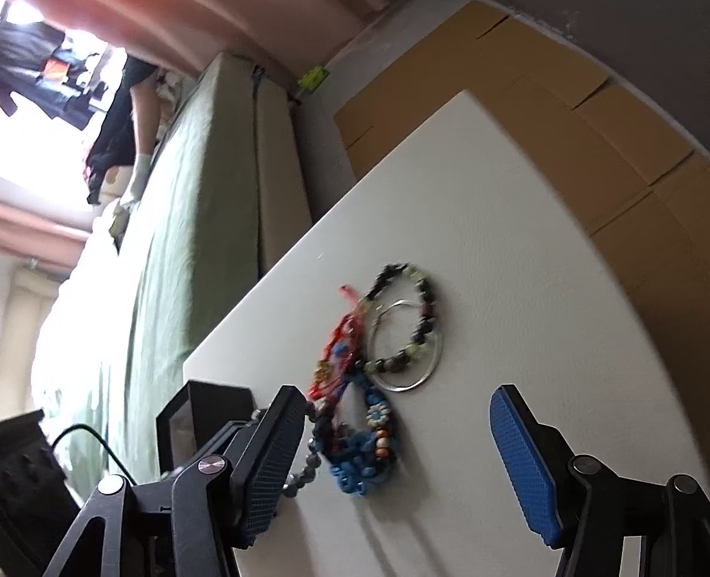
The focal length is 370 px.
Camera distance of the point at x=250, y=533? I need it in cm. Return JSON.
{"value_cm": 7}

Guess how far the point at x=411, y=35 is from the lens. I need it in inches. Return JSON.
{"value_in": 41}

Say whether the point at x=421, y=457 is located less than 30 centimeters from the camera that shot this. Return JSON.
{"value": true}

